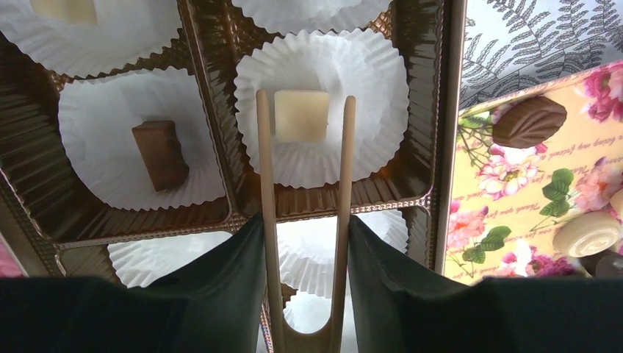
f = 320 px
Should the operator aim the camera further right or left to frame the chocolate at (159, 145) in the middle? Left
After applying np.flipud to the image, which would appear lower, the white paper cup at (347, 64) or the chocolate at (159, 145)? The white paper cup
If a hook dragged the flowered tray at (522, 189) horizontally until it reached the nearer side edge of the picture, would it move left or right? Right
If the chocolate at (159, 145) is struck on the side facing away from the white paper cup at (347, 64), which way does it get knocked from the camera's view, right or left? Right
